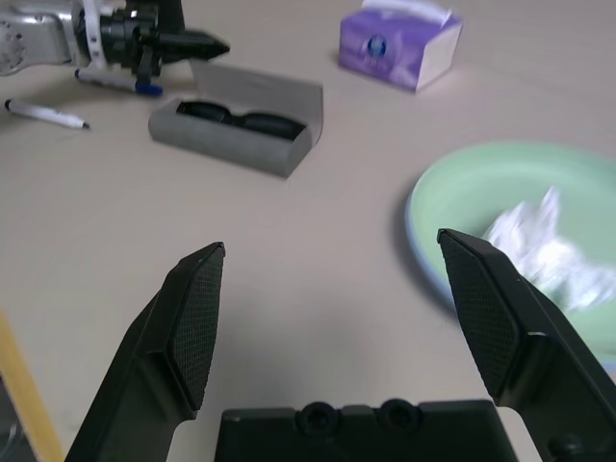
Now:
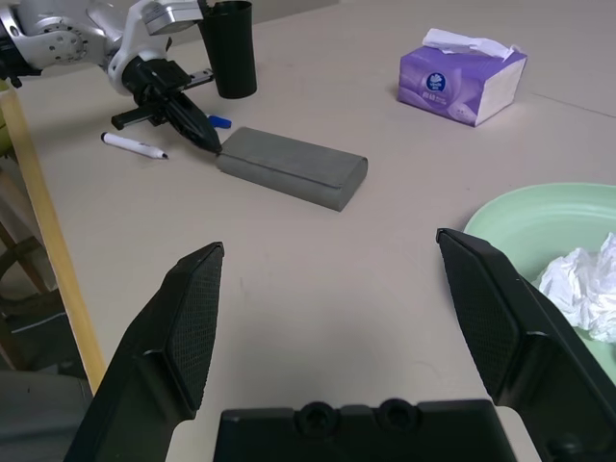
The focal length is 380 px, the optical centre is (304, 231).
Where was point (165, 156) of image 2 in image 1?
[85, 125]
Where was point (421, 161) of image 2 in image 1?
[365, 126]
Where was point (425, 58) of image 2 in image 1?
[366, 21]
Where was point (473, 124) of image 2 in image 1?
[413, 89]
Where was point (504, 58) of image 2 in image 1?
[442, 22]
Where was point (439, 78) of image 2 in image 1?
[380, 42]
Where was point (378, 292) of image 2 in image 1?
[332, 258]
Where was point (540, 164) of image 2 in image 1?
[478, 127]
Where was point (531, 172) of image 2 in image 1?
[471, 136]
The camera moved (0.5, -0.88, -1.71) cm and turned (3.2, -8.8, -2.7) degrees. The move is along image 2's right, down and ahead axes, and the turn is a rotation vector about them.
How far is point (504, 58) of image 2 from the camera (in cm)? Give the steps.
Match in image 1: (442, 22)
Lens distortion: small
Without the rotation = (442, 22) rotated by (-3.2, 8.8, 2.7) degrees = (517, 43)
Parallax in y = 43 - 58 = -15 px
Pixels from centre = 43 - 231 = -188 px
Depth = (focal length · move down - pixels from centre · move ahead) / parallax = (380 · (-0.88) - (-188) · (-1.71)) / (-15) = (-334.4 - 321.48) / (-15) = -655.88 / (-15) = 43.7 cm
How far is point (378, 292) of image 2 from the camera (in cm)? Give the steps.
Match in image 1: (332, 258)
Lens distortion: small
Without the rotation = (332, 258) rotated by (-3.2, 8.8, 2.7) degrees = (390, 283)
Parallax in x = 390 - 378 = 12 px
Pixels from centre = 390 - 304 = 86 px
Depth = (focal length · move right - pixels from centre · move ahead) / parallax = (380 · 0.5 - 86 · (-1.71)) / 12 = (190 - (-147.06)) / 12 = 337.06 / 12 = 28.1 cm
